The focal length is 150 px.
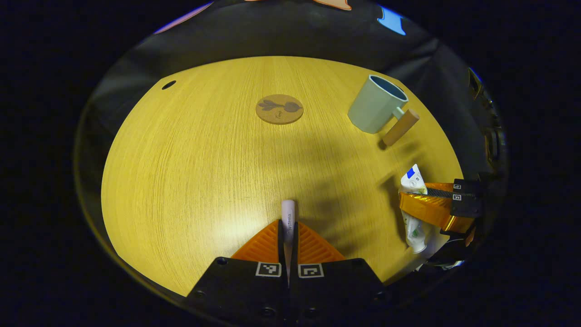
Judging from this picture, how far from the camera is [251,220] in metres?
0.147

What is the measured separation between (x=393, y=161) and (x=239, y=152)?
0.819 feet

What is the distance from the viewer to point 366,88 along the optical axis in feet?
0.557

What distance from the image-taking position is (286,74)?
300 millimetres

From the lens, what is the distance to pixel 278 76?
0.292 metres

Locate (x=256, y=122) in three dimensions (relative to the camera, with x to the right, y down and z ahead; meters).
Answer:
(-0.053, -0.076, 0.210)

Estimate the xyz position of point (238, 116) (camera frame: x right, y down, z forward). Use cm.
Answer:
(-8.4, -9.1, 21.2)

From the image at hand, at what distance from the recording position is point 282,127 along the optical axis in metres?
0.213

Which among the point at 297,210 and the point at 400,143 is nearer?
the point at 297,210

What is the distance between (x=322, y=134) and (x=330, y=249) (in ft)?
0.590

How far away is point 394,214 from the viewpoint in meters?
0.165

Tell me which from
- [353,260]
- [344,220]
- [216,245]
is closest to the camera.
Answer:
[353,260]

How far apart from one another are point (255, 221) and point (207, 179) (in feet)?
0.280

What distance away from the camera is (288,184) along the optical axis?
0.174 meters

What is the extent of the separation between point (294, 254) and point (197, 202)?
133mm

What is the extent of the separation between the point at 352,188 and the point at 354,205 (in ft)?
0.087

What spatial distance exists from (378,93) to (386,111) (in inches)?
1.41

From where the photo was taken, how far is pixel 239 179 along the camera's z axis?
168mm

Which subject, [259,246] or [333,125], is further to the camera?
[333,125]

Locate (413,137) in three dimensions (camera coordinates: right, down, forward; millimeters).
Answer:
(296, -79, 249)

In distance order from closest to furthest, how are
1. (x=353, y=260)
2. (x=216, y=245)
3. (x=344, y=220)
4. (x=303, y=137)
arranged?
1. (x=353, y=260)
2. (x=216, y=245)
3. (x=344, y=220)
4. (x=303, y=137)

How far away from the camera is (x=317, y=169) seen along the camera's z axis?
18.9cm

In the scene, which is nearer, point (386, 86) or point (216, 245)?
point (216, 245)
